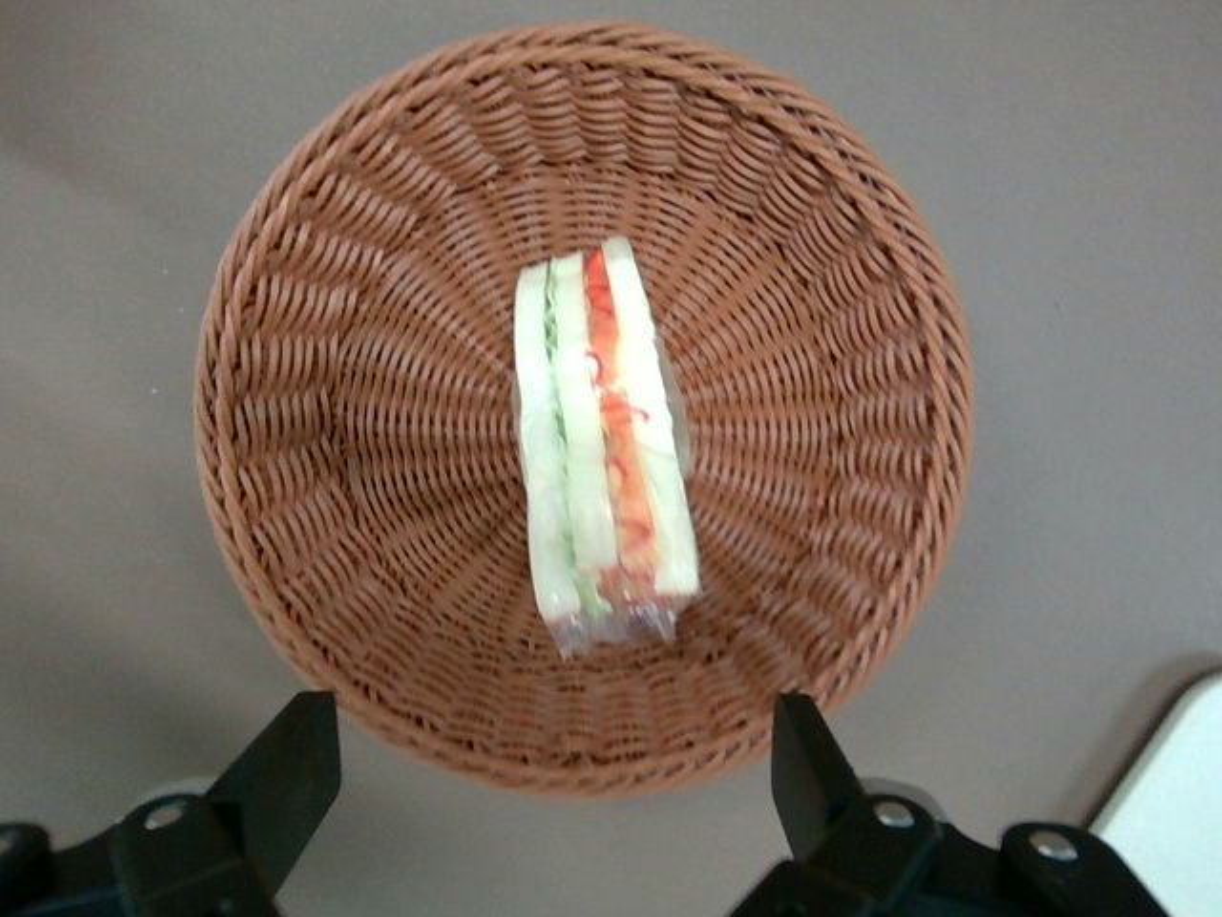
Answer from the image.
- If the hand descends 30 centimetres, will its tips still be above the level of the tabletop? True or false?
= False
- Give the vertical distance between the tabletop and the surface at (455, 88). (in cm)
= 5.0
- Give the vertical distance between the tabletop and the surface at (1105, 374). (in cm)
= 0.0
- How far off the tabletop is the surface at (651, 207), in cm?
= 1.6
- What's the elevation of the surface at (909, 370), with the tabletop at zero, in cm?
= 5.0
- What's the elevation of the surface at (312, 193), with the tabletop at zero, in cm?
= 4.9
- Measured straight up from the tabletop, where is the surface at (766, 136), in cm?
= 5.0
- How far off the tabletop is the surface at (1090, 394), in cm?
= 0.0
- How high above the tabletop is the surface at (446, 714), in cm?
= 4.4
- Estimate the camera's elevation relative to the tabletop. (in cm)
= 33.1
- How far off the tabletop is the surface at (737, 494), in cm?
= 1.8
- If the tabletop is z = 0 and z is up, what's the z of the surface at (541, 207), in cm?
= 1.6
